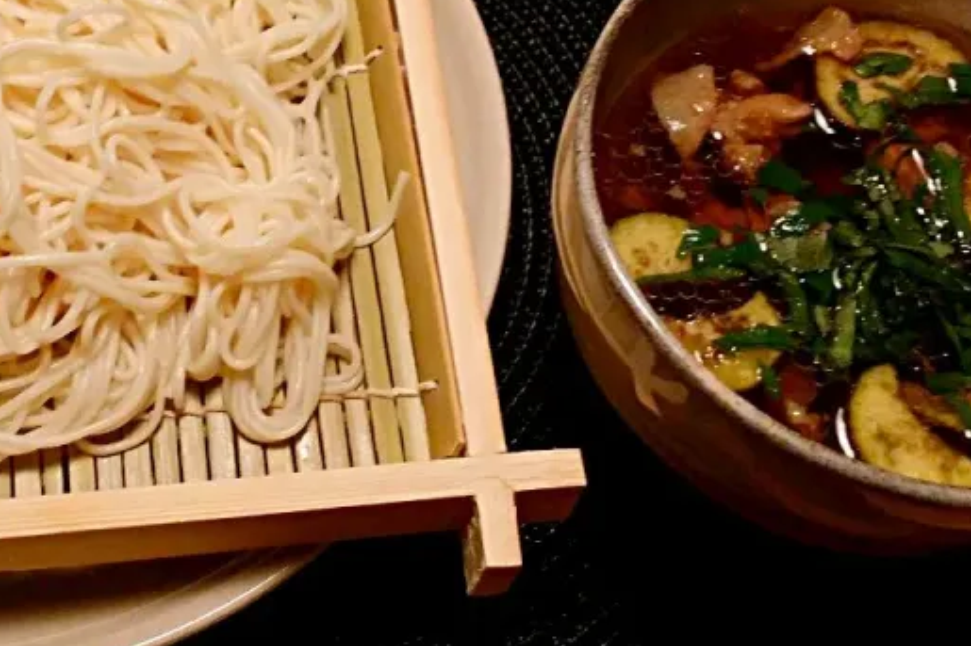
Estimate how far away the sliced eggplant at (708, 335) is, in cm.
36.2
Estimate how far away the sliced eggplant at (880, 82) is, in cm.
39.5
